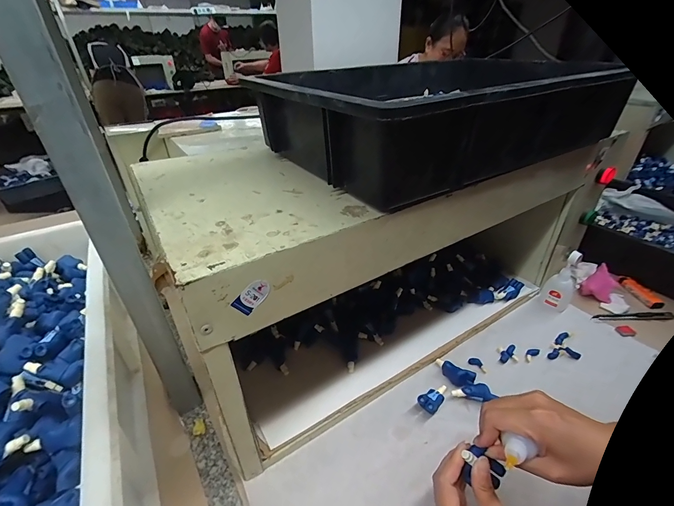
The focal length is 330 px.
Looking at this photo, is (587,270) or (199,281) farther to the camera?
(587,270)

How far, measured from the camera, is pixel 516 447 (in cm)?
27.0

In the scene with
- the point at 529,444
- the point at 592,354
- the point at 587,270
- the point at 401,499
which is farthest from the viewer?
the point at 587,270

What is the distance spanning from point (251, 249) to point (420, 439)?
0.32m

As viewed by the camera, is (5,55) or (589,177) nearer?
(5,55)

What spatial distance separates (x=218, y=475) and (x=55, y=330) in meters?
0.24

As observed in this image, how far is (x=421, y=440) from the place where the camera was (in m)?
0.41

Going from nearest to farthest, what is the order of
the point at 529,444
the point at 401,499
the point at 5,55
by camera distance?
the point at 5,55 → the point at 529,444 → the point at 401,499

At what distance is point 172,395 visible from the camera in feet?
1.42

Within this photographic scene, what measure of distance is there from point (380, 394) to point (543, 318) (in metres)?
0.33

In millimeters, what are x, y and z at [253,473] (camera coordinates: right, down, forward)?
(-93, 245, 370)

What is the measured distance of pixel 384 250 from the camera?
321 millimetres

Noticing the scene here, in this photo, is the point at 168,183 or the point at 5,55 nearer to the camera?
the point at 5,55

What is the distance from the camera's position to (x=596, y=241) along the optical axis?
2.068 ft

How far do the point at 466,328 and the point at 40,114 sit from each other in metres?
0.57

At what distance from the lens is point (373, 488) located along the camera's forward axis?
361 millimetres

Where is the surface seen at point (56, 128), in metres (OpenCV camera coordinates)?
(-0.202, -0.089, 0.239)

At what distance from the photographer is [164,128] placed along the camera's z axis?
0.57m

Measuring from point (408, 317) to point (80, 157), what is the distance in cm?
46.7

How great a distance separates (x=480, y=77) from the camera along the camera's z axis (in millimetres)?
595

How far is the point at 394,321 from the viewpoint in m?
0.53

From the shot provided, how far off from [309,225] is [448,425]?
321 millimetres

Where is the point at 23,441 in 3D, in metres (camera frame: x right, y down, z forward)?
(-0.272, 0.163, 0.289)
